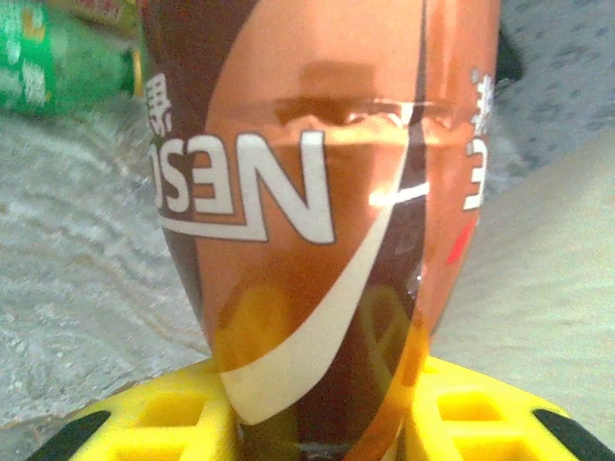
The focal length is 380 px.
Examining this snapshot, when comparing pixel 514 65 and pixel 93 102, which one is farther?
pixel 514 65

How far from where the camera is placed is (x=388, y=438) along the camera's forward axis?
0.206 ft

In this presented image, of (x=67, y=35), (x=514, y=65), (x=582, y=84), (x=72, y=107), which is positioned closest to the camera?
(x=67, y=35)

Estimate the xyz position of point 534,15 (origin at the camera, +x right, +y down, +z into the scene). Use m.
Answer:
(0.365, -0.353, 0.611)

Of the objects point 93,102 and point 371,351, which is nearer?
point 371,351

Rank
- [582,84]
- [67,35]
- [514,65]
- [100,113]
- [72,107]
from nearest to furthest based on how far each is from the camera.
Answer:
[67,35]
[72,107]
[100,113]
[514,65]
[582,84]

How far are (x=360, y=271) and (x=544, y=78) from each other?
2.389 feet

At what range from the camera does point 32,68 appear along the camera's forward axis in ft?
0.668

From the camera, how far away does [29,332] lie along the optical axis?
200 millimetres

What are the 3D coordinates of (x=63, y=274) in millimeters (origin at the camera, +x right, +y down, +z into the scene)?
(-145, 25, 218)

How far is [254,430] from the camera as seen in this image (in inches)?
2.41

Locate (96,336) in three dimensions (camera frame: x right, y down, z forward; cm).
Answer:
(-12.4, 6.1, 21.5)

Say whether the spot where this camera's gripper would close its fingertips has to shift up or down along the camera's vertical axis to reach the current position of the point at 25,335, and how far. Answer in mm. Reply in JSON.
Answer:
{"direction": "down", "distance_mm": 21}

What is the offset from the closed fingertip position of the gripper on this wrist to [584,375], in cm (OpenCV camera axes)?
(14.1, 4.0, 10.1)

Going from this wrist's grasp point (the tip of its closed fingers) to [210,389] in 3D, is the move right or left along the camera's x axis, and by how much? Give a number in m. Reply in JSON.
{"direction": "left", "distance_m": 0.020}

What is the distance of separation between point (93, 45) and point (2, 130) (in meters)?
0.077

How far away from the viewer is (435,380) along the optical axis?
0.073m

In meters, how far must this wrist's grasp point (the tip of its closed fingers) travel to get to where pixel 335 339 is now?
0.047

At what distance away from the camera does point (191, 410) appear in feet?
0.226

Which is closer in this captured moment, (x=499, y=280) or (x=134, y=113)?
(x=499, y=280)

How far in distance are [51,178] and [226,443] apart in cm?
23.7

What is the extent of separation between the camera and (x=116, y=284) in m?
0.230

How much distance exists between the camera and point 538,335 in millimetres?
215

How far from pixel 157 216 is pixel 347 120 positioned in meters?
0.242

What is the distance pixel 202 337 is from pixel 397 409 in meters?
0.207

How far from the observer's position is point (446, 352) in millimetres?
264

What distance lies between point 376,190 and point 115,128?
275mm
